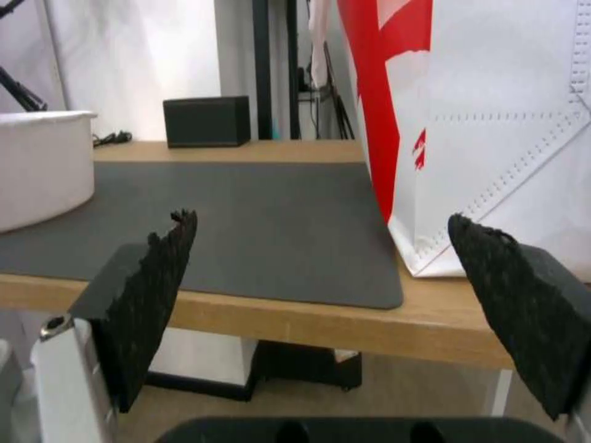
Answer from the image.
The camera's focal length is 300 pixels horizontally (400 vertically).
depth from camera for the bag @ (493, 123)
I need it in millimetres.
Depth: 204 millimetres.
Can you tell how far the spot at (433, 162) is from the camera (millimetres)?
Roughly 217 millimetres from the viewpoint.
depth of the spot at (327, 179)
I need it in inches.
I'd say 19 inches.
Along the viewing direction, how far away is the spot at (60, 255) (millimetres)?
The camera is 307 millimetres from the spot at (60, 255).
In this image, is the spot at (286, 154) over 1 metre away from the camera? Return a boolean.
false
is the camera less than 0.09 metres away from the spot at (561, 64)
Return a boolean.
false
